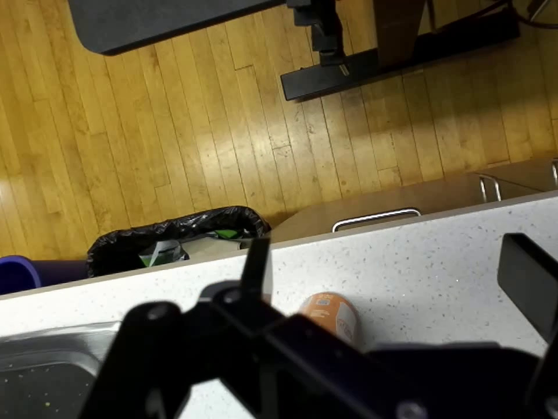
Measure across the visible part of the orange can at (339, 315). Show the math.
Real size ≈ 4.9 cm
Edge pixels: (308, 297), (358, 327)
Apparent size = √((358 - 308)² + (327 - 297)²) = 58 px
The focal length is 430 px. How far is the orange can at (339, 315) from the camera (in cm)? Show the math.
Distance = focal length · real size / apparent size = 430 · 4.9 / 58 = 36.3 cm
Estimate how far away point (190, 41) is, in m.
1.258
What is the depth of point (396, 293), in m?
0.375
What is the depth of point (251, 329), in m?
0.099
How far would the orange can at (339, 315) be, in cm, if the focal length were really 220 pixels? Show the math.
Distance = focal length · real size / apparent size = 220 · 4.9 / 58 = 18.6 cm
